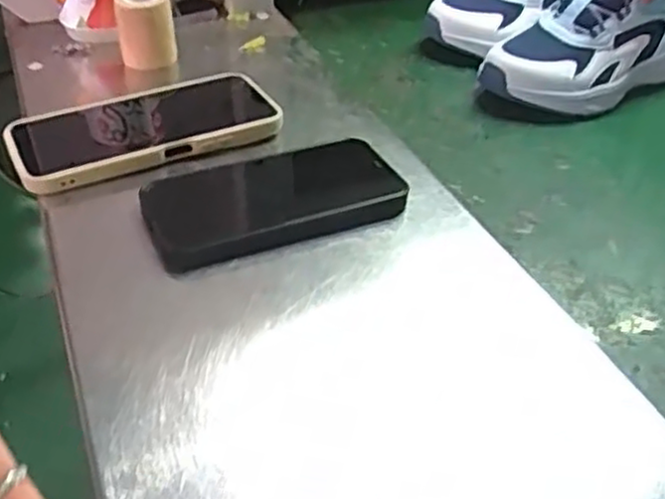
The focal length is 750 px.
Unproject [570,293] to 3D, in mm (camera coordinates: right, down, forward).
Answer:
(138, 26, 435)

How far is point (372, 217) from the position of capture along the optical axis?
434mm

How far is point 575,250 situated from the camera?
0.47 m

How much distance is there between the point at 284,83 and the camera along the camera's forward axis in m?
0.56

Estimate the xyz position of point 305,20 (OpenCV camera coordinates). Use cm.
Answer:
(-2.7, -22.8, 74.2)

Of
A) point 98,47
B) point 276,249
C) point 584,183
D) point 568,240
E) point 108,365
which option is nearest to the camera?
point 108,365

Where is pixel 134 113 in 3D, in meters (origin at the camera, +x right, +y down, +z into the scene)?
(-0.174, -0.120, 0.655)

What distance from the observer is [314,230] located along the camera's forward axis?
0.42 metres

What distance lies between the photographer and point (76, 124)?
66.4cm

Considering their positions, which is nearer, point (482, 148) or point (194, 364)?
point (194, 364)

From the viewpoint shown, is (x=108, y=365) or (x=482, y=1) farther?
(x=482, y=1)

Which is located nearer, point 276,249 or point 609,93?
point 276,249

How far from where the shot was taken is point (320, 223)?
0.42 metres

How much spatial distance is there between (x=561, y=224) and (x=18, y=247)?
1.61 m

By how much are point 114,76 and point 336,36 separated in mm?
237

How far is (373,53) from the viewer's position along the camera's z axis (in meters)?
0.71

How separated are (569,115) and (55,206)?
15.91 inches

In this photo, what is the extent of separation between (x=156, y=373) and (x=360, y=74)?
0.38m

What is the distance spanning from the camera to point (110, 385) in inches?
13.03

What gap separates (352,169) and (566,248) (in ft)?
0.47

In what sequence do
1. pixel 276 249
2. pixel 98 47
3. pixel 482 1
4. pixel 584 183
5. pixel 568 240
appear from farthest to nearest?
pixel 482 1
pixel 98 47
pixel 584 183
pixel 568 240
pixel 276 249

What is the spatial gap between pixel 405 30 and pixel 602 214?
31.7 cm

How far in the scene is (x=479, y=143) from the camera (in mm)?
567
